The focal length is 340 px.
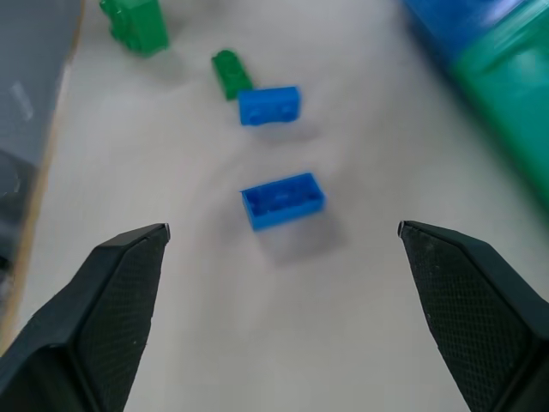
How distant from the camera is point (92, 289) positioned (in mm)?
62

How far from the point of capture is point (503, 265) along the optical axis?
0.226 feet

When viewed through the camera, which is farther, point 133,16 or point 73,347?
point 133,16

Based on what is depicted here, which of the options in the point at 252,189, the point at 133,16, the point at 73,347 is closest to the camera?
the point at 73,347

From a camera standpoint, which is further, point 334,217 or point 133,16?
point 133,16

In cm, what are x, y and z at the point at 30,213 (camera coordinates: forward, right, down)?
(15.6, -11.1, 0.4)

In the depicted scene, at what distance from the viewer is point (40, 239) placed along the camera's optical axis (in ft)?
0.486

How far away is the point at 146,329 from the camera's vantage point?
83mm

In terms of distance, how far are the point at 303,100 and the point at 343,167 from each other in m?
0.054

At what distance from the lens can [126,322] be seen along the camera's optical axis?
0.070 m

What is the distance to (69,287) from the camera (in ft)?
0.208

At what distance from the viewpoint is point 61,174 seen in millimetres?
168

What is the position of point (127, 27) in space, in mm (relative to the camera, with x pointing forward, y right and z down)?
(199, -84, -105)

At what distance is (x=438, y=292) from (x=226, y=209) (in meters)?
0.100

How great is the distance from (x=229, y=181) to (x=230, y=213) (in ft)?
0.061

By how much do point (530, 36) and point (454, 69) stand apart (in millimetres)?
33

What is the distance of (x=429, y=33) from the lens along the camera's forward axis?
0.633 ft

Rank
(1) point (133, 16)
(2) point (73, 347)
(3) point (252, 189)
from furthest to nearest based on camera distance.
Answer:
1. (1) point (133, 16)
2. (3) point (252, 189)
3. (2) point (73, 347)

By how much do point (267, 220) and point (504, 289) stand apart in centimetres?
9.8

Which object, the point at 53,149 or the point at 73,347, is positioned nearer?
the point at 73,347

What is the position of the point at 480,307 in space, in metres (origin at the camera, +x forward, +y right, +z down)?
(0.066, 0.042, 0.020)

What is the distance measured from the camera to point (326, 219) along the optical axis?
157 mm

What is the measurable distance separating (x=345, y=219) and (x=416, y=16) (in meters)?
0.139
